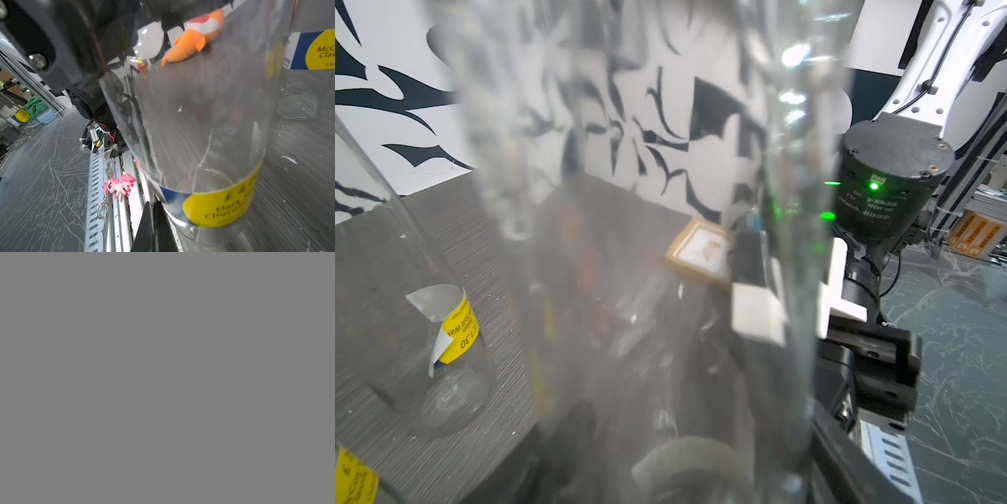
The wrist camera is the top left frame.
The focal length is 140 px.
proximity winner the point at (139, 239) vs the pink pony keychain seen at (119, 185) = the point at (139, 239)
the point at (84, 189) observed depth = 285 millimeters
the point at (91, 123) range from camera = 372 millimeters
